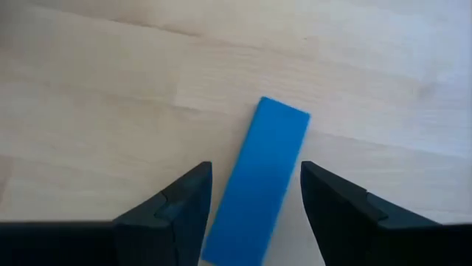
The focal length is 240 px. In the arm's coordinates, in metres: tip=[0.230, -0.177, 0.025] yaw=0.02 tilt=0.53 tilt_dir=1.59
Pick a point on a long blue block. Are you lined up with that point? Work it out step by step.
Long blue block: at (269, 162)
Spot straight below the gripper: (255, 174)
Gap right in the image ~ 0.008 m
Gap up in the image ~ 0.007 m
Image right, in the arm's axes = (cos(yaw), sin(yaw)) = (cos(0.02), sin(0.02)) = (1.000, 0.020)
Image up, in the arm's axes = (-sin(yaw), cos(yaw)) = (-0.020, 1.000)
Move = gap right * image right + gap up * image up = 0.008 * (1.000, 0.020) + 0.007 * (-0.020, 1.000) = (0.008, 0.007) m
Goal = tip + move = (0.230, -0.177) + (0.008, 0.007) = (0.238, -0.170) m
Distance to move = sqrt(0.008**2 + 0.007**2) = 0.011 m
Lined up (within 0.02 m)? 0.011 < 0.02, so yes
